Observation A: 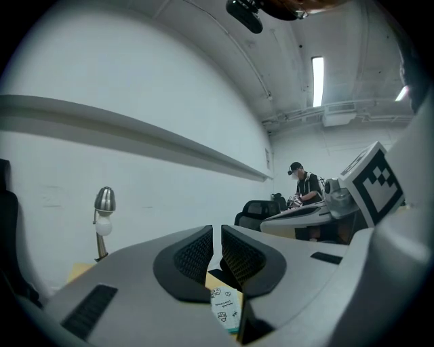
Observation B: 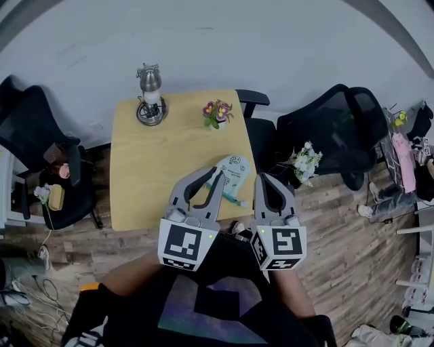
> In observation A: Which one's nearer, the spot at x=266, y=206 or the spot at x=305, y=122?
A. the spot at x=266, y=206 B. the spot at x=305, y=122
A
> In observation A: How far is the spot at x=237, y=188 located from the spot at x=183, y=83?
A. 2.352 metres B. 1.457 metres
B
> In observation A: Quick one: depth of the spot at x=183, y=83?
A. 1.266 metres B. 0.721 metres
B
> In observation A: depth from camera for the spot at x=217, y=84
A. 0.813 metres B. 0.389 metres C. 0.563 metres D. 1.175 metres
D
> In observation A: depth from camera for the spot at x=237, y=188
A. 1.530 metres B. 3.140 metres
A
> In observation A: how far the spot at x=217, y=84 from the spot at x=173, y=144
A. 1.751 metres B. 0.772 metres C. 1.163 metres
C
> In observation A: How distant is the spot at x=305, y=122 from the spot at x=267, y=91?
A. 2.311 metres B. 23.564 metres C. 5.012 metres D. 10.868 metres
A
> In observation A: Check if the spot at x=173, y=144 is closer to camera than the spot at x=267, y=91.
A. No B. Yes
B
